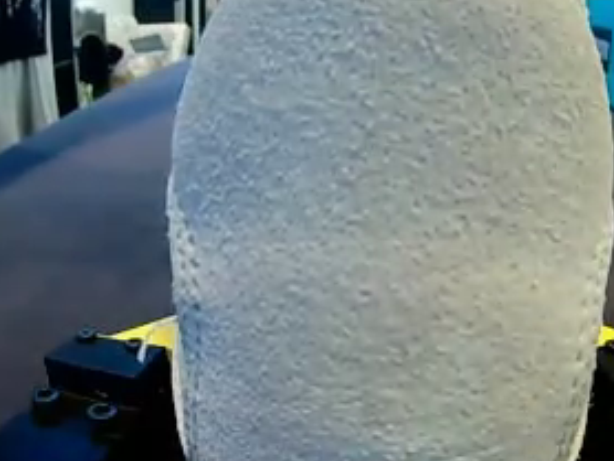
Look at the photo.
1. Is point <118, 140> nearer than 0.19 m to the camera or not? (yes/no)
no
2. How much distance separates the camera from point <109, 345>, in m?
0.086 m
3. Point <14, 71> is how far from the camera, in m?
1.077 m
